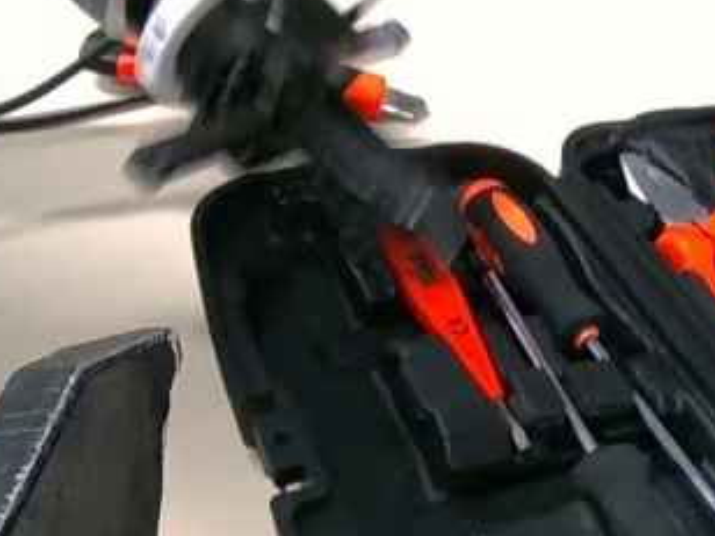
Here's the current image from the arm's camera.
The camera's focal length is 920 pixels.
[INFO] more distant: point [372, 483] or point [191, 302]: point [191, 302]
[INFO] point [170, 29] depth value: 11.0 inches
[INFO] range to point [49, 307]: 12.1 inches
